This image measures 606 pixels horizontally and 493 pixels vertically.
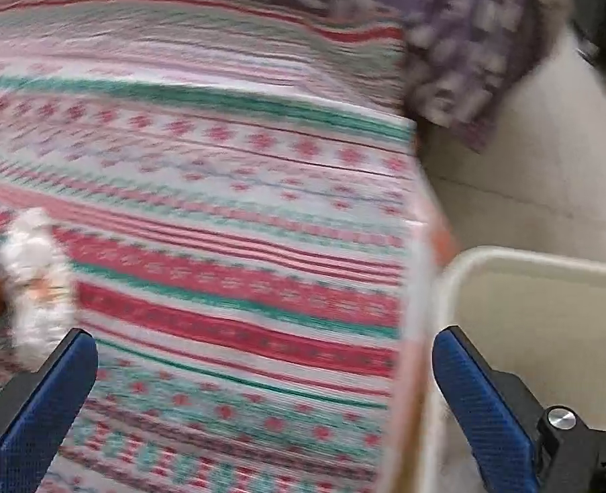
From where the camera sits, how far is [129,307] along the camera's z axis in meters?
0.20

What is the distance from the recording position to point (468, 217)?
1.867ft

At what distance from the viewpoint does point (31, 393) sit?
0.238ft

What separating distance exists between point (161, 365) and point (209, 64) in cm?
22.9

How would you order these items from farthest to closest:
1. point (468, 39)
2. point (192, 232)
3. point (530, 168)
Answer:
1. point (530, 168)
2. point (468, 39)
3. point (192, 232)

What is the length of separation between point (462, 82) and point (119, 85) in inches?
12.01

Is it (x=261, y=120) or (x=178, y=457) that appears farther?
(x=261, y=120)

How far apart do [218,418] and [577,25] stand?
1.28m

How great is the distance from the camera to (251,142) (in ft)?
0.84

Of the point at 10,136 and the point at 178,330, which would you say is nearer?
the point at 178,330

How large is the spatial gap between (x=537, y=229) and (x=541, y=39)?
0.28 metres

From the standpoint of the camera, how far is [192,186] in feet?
0.78

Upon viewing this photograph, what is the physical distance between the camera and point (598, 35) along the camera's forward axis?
0.78m

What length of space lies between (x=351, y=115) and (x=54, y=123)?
0.22 metres

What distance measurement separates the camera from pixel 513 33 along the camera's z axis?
1.185 feet

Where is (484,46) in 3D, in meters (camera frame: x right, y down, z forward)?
(0.182, -0.191, 0.343)

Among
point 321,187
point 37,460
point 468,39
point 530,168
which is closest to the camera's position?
point 37,460

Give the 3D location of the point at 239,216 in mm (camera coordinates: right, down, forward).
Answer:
(-35, -17, 230)

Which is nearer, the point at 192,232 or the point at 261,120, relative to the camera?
the point at 192,232

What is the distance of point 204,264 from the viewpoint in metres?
0.21

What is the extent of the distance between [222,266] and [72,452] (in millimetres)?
125

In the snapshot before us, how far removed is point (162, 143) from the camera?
25.2 centimetres

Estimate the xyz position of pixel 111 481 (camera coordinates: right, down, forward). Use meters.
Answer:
(-0.086, 0.111, 0.155)
